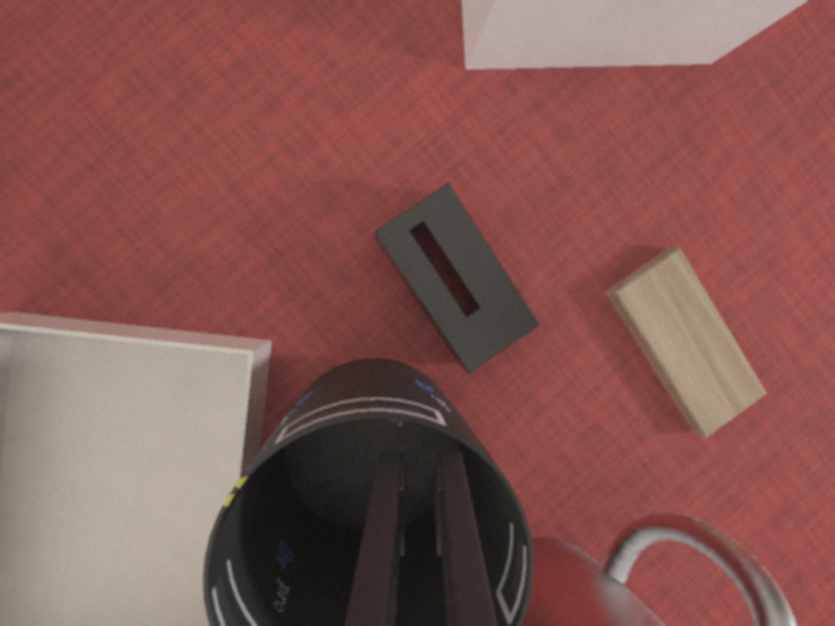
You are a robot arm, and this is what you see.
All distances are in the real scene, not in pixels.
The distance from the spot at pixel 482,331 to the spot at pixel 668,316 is 8.7 cm.
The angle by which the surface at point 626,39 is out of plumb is 0°.
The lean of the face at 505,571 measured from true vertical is 0°.
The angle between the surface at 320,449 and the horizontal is 0°.
